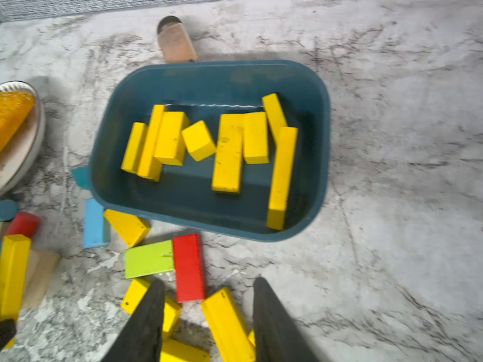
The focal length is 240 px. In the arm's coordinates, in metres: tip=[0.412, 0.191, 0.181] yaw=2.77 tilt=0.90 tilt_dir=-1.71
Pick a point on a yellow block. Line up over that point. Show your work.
Yellow block: pixel (225, 323)
Spot straight below the gripper: (256, 278)
Gap right in the image: about -0.030 m
Gap up in the image: about -0.036 m
Image right, in the arm's axes = (cos(yaw), sin(yaw)) = (cos(2.77), sin(2.77)) = (-0.932, 0.363)
Image up, in the arm's axes = (-sin(yaw), cos(yaw)) = (-0.363, -0.932)
Move = gap right * image right + gap up * image up = -0.030 * (-0.932, 0.363) + (-0.036) * (-0.363, -0.932) = (0.041, 0.023) m
New position = tip + move = (0.412, 0.191) + (0.041, 0.023) = (0.453, 0.214) m
Distance to move = sqrt(0.041^2 + 0.023^2) = 0.047 m
Already lined up (within 0.02 m)? 0.047 >= 0.02, so no
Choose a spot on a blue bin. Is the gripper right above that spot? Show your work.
Blue bin: pixel (204, 89)
Spot straight below the gripper: (256, 278)
Gap right in the image: about -0.044 m
Gap up in the image: about 0.199 m
Image right, in the arm's axes = (cos(yaw), sin(yaw)) = (cos(2.77), sin(2.77)) = (-0.932, 0.363)
Image up, in the arm's axes = (-sin(yaw), cos(yaw)) = (-0.363, -0.932)
Move = gap right * image right + gap up * image up = -0.044 * (-0.932, 0.363) + 0.199 * (-0.363, -0.932) = (-0.031, -0.201) m
New position = tip + move = (0.412, 0.191) + (-0.031, -0.201) = (0.381, -0.010) m
Distance to move = sqrt((-0.031)^2 + (-0.201)^2) = 0.203 m
Lined up (within 0.02 m)? 0.203 >= 0.02, so no
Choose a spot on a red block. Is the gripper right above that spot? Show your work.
Red block: pixel (187, 243)
Spot straight below the gripper: (256, 278)
Gap right in the image: about -0.069 m
Gap up in the image: about 0.032 m
Image right, in the arm's axes = (cos(yaw), sin(yaw)) = (cos(2.77), sin(2.77)) = (-0.932, 0.363)
Image up, in the arm's axes = (-sin(yaw), cos(yaw)) = (-0.363, -0.932)
Move = gap right * image right + gap up * image up = -0.069 * (-0.932, 0.363) + 0.032 * (-0.363, -0.932) = (0.053, -0.055) m
New position = tip + move = (0.412, 0.191) + (0.053, -0.055) = (0.465, 0.136) m
Distance to move = sqrt(0.053^2 + (-0.055)^2) = 0.076 m
Lined up (within 0.02 m)? 0.076 >= 0.02, so no
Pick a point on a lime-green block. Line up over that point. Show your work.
Lime-green block: pixel (150, 258)
Spot straight below the gripper: (256, 278)
Gap right in the image: about -0.113 m
Gap up in the image: about 0.018 m
Image right, in the arm's axes = (cos(yaw), sin(yaw)) = (cos(2.77), sin(2.77)) = (-0.932, 0.363)
Image up, in the arm's axes = (-sin(yaw), cos(yaw)) = (-0.363, -0.932)
Move = gap right * image right + gap up * image up = -0.113 * (-0.932, 0.363) + 0.018 * (-0.363, -0.932) = (0.099, -0.058) m
New position = tip + move = (0.412, 0.191) + (0.099, -0.058) = (0.511, 0.133) m
Distance to move = sqrt(0.099^2 + (-0.058)^2) = 0.115 m
Already lined up (within 0.02 m)? 0.115 >= 0.02, so no
